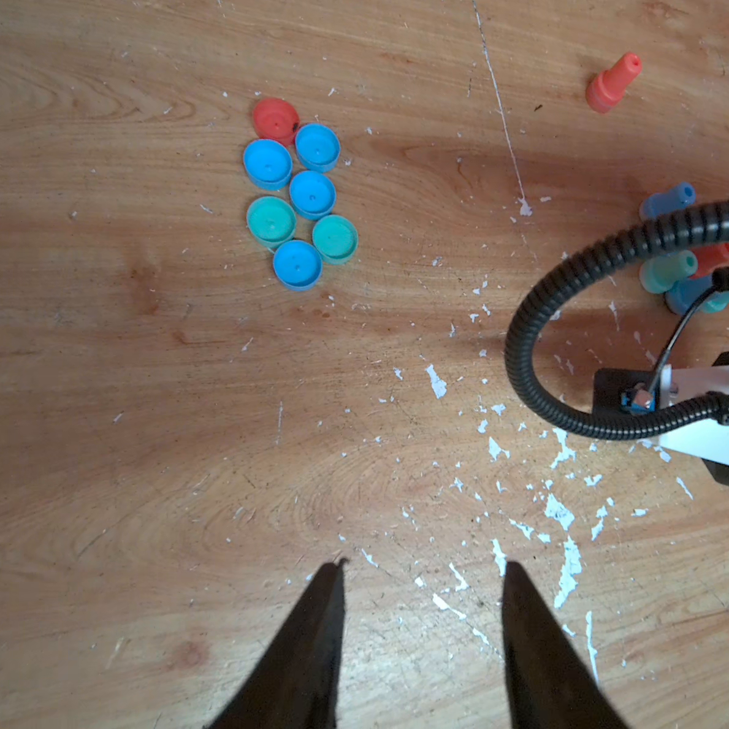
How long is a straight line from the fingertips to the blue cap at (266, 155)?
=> It's 23 centimeters.
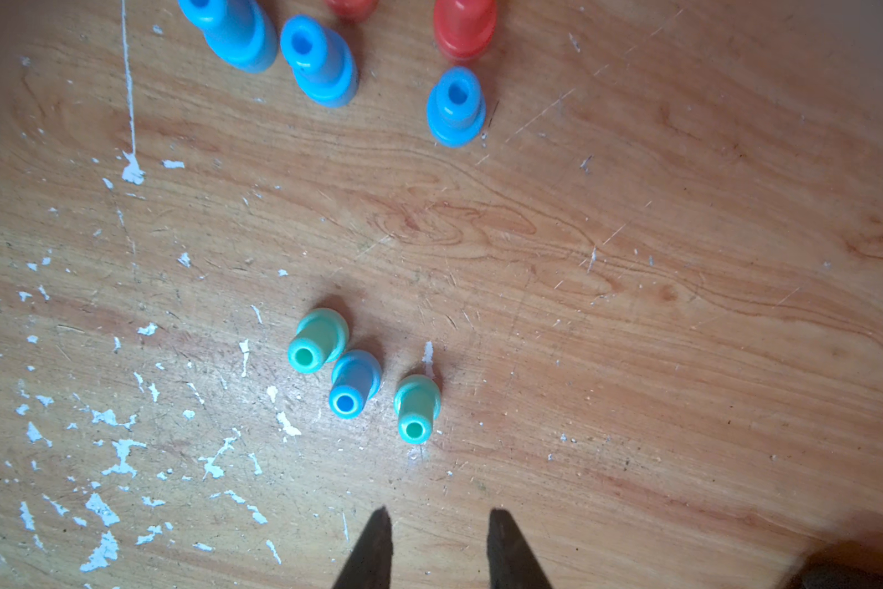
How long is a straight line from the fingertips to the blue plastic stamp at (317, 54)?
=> It's 16 centimeters.
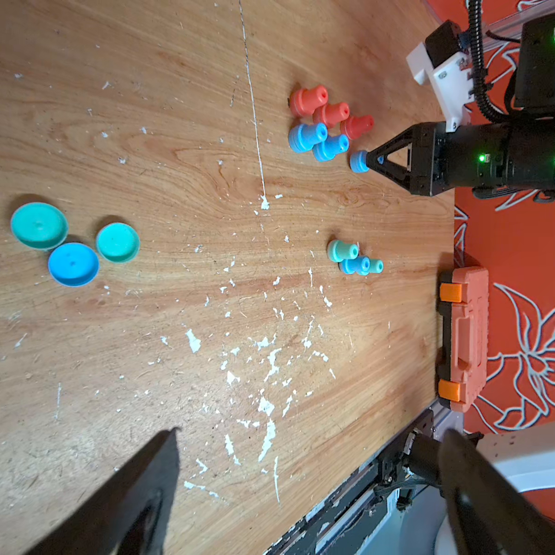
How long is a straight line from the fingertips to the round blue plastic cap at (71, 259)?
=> It's 19 centimeters.
